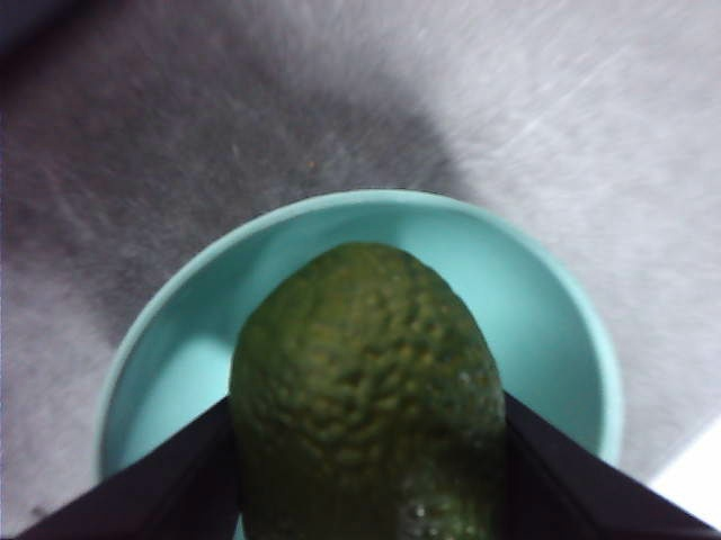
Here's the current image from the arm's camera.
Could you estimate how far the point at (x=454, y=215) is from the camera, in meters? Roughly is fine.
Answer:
0.14 m
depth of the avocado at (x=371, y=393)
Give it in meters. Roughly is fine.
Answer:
0.08 m
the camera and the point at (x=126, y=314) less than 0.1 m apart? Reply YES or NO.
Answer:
NO
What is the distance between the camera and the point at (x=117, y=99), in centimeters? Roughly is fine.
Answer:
15 cm
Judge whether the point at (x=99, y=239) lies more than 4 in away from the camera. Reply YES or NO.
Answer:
YES
